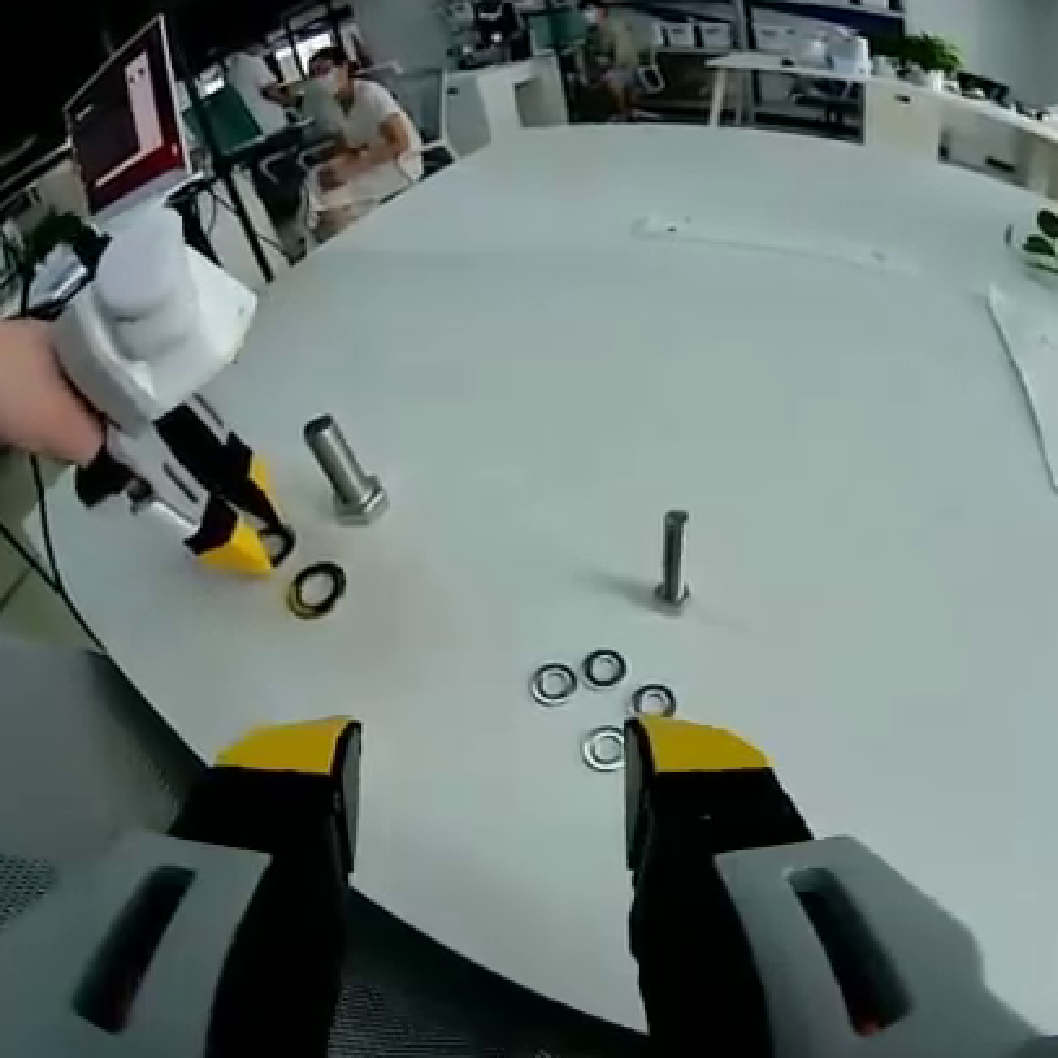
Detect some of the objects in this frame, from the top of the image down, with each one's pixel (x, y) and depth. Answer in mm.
1. metal bolt: [360, 497], 312 mm
2. metal bolt: [671, 591], 227 mm
3. small metal washer: [552, 684], 225 mm
4. small metal washer: [656, 700], 207 mm

